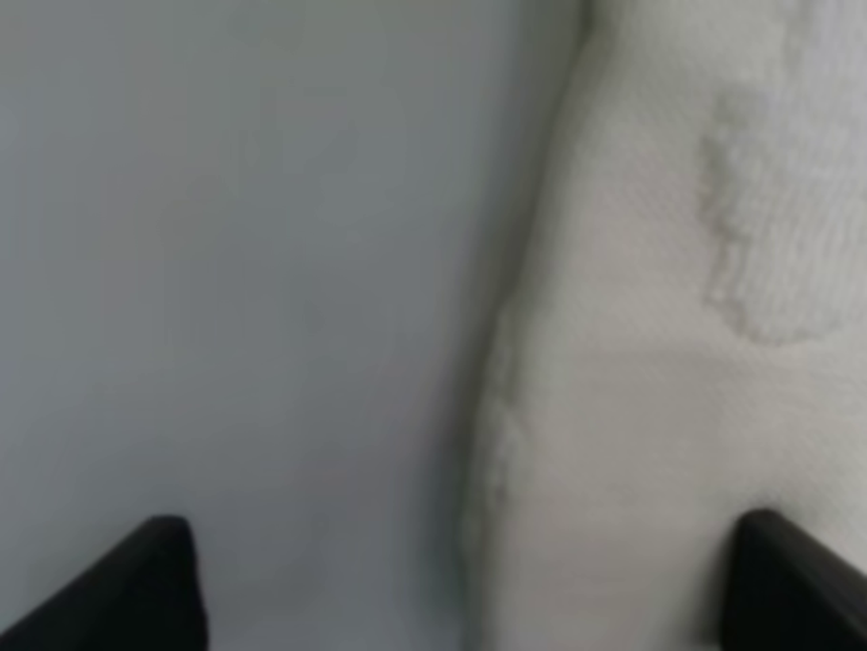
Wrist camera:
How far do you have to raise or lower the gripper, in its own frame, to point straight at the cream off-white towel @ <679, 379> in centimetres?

Should be 2.6 centimetres up.

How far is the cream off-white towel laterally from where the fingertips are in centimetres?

About 2.9 centimetres right.

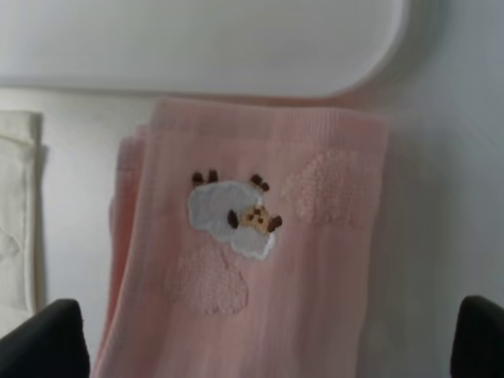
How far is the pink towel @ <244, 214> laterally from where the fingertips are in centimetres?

About 0.4 centimetres left.

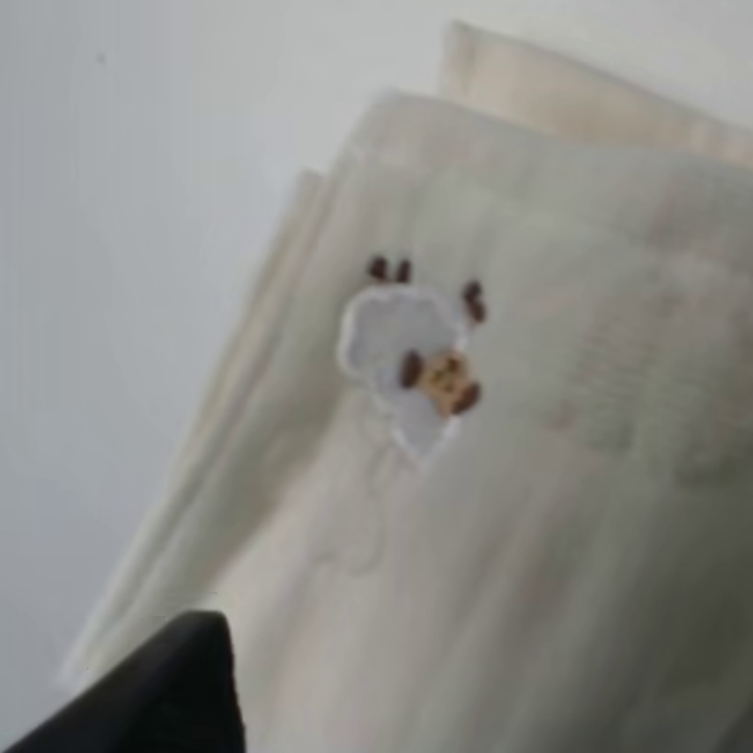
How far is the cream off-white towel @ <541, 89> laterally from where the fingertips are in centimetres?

About 0.7 centimetres right.

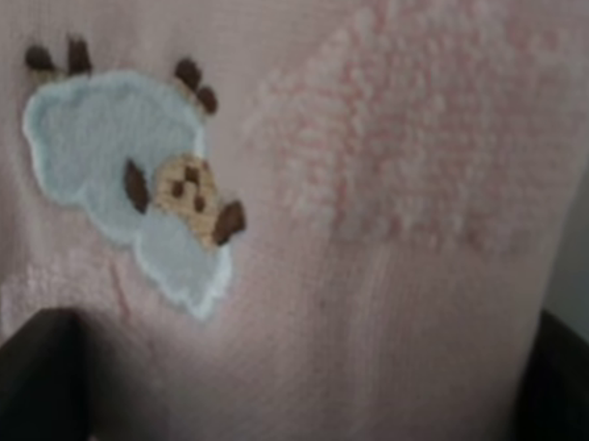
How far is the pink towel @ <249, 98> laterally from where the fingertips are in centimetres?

About 0.5 centimetres left.

